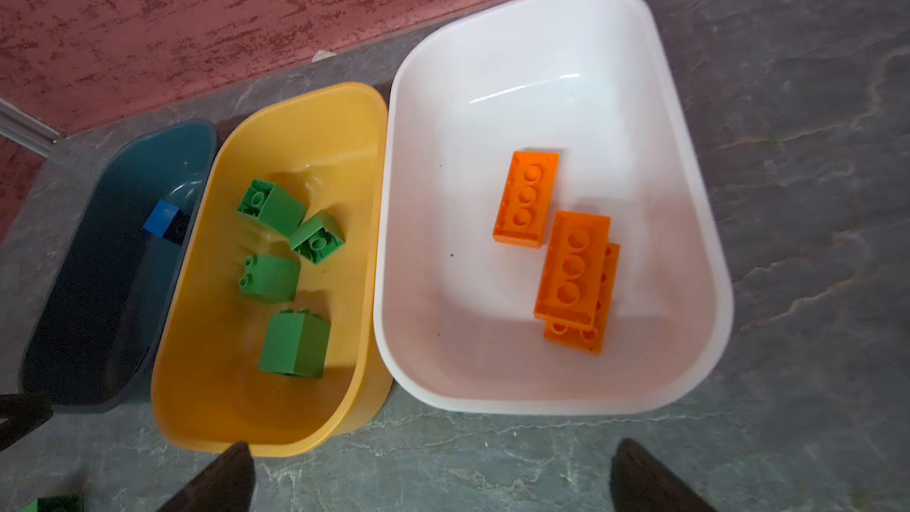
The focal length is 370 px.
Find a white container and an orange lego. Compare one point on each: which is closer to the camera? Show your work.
White container: pixel (548, 73), depth ≈ 28.2 cm
Orange lego: pixel (533, 166), depth ≈ 25.3 cm
Depths: 25.3 < 28.2
Answer: orange lego
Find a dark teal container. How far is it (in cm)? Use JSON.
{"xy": [101, 323], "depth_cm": 35.6}
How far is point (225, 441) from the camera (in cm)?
21.0
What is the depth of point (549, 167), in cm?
25.1
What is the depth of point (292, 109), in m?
0.305
